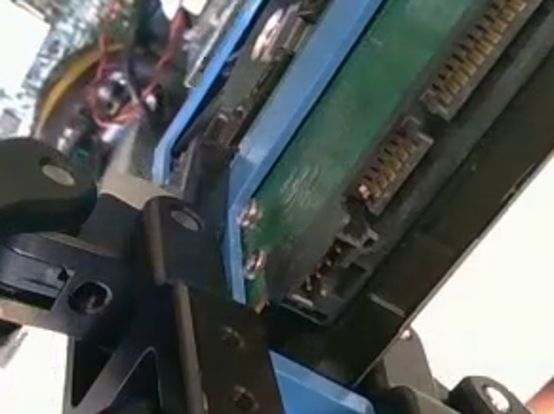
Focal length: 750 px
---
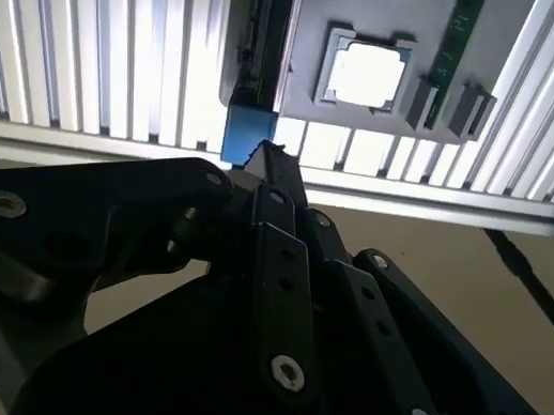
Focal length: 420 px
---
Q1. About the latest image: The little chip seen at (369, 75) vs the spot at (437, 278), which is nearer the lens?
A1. the little chip seen at (369, 75)

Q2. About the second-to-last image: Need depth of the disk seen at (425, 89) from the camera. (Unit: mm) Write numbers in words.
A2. ninety-nine millimetres

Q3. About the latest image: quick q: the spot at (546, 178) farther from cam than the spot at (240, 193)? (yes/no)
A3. yes

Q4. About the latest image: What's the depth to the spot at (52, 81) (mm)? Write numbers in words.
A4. three hundred seventeen millimetres

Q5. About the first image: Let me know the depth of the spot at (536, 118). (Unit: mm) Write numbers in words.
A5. ninety-six millimetres

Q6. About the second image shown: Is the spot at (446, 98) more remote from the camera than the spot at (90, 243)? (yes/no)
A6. yes

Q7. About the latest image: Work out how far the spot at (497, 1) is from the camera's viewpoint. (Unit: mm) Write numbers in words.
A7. two hundred eighty-nine millimetres

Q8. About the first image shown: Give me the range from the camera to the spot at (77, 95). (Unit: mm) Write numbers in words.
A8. three hundred sixty-three millimetres

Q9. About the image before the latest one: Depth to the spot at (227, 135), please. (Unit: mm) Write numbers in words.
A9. one hundred forty-six millimetres

